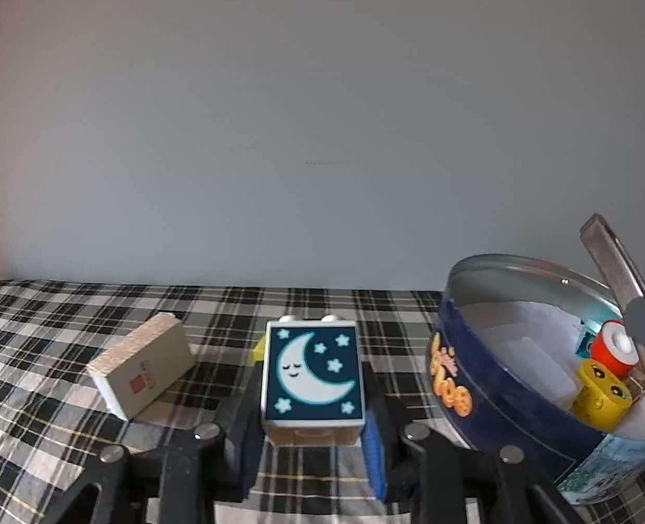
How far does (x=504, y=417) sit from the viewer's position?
0.462 feet

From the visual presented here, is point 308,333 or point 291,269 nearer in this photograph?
point 308,333

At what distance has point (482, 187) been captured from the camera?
316 mm

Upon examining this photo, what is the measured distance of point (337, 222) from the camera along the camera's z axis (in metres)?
0.328

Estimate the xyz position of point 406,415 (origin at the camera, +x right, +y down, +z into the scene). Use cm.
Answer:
(2.6, 4.5, 8.5)

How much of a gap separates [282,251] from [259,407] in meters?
0.256

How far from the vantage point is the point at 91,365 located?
0.157 meters

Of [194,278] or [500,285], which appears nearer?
[500,285]

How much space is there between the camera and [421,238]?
0.338m

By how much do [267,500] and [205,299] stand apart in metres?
0.223

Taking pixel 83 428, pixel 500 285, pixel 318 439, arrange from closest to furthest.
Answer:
pixel 318 439
pixel 83 428
pixel 500 285

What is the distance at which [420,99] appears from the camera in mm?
279

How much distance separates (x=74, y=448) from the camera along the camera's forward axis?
132mm

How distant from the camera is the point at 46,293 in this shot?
298 mm

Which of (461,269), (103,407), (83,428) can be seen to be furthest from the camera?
(461,269)

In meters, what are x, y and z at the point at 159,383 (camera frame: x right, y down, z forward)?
(-0.113, 0.083, 0.189)

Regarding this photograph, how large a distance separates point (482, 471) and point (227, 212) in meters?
0.310

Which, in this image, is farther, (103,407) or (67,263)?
(67,263)

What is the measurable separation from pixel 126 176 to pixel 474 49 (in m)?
0.395

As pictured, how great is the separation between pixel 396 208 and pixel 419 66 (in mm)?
153

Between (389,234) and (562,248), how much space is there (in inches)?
10.24

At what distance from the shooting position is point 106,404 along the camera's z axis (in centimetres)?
17.3

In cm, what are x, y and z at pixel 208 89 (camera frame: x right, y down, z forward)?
(-10.8, -17.2, 26.7)
